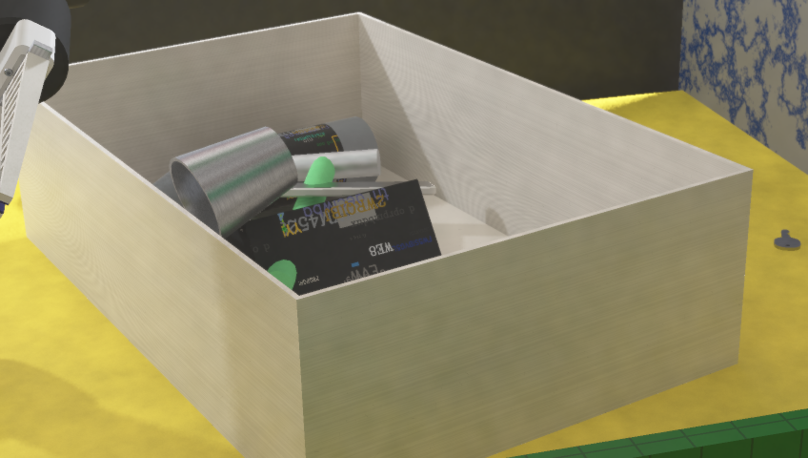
> Please estimate how far the key located at column 786, row 241 lies from the cup located at column 233, row 178. Use cm. No need to be exact.
57 cm
> Which one's further back, the point at column 577, row 79 or the key located at column 786, row 241?
the point at column 577, row 79
> What's the straight distance from the point at column 327, row 281 over to the point at column 577, row 79, in cm? No need to be exact.
76 cm
> Find how much deeper the point at column 243, row 163 is than the point at column 18, row 39 in this image. Use cm. No need to be exact.
25 cm
> In this picture, how far from the camera is the point at column 50, row 187, in cm? No need to be exact.
132 cm
> Is the cup located at column 233, row 178 less than 200 cm from the camera? True or false?
true
